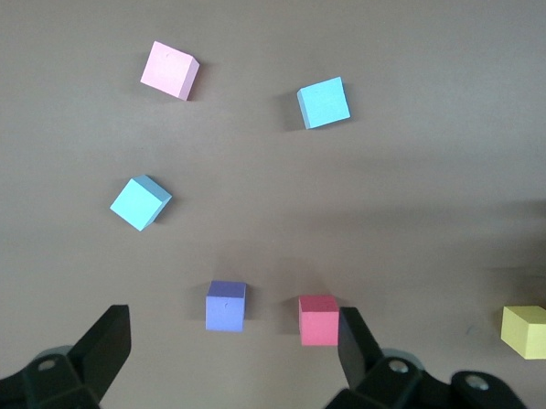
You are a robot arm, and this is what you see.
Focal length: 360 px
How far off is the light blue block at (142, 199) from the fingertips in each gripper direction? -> 16.6 cm left, 2.0 cm up and 38.4 cm forward, relative to the hand.
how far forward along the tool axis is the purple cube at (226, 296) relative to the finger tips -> It's 39.7 cm.
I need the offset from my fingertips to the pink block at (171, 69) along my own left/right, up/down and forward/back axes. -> I'd say 11.4 cm left, 21.0 cm up and 37.0 cm forward.
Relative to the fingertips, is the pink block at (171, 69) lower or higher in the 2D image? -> In the 2D image, the pink block at (171, 69) appears higher than the fingertips.
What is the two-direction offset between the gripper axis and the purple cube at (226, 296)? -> The sideways and vertical offset from the gripper's axis to the purple cube at (226, 296) is 3.8 cm left and 14.0 cm down.
